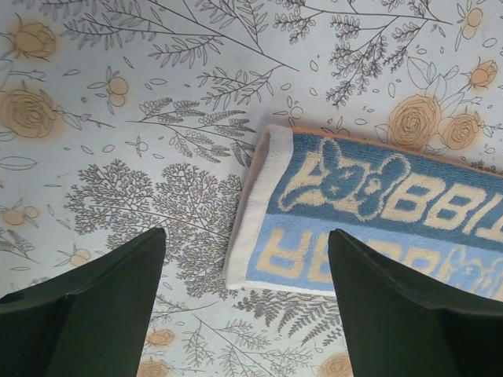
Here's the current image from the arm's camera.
After a 3 centimetres push forward along its pointing axis, is the end effector still shy of the blue towel at <482, 229>? Write 1 for yes and 0 for no.
1
Relative to my gripper, is the blue towel at <482, 229> on the left or the right?
right
